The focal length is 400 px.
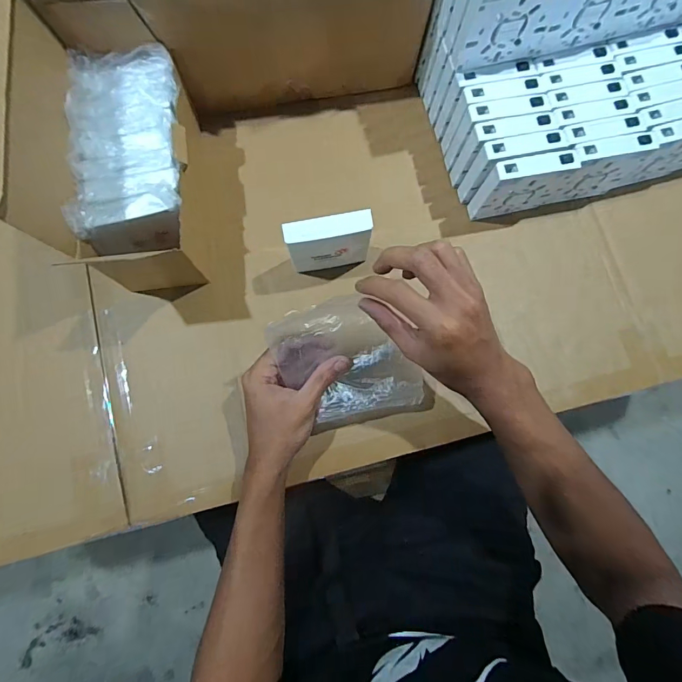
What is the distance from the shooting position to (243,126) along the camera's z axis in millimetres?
492

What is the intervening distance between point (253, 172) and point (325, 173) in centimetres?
8.6

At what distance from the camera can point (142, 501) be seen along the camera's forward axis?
0.418 metres

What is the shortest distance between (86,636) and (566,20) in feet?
4.997

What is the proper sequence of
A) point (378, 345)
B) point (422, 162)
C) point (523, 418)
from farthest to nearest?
point (422, 162) > point (378, 345) > point (523, 418)

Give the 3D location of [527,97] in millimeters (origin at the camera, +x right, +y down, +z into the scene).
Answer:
(191, -250, 413)

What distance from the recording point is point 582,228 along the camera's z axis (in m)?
0.480

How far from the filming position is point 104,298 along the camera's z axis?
450 millimetres

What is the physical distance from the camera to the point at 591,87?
0.419 meters

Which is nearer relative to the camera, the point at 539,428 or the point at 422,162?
the point at 539,428

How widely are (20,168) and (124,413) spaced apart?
0.242m

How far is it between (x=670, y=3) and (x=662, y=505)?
1207 mm

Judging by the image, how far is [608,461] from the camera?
1.142m

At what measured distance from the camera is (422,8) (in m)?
0.404

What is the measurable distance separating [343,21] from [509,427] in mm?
423

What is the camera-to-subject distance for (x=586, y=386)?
1.437ft

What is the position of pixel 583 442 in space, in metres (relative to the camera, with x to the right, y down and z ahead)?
(0.700, 0.293, 1.163)

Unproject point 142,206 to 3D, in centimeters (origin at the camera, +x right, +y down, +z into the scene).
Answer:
(-18.3, -12.4, 37.1)

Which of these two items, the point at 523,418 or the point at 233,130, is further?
the point at 233,130

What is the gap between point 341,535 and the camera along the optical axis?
19.25 inches

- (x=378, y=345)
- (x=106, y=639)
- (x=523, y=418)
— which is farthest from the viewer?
(x=106, y=639)

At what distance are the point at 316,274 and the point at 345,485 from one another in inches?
24.10

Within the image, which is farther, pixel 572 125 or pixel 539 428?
pixel 572 125
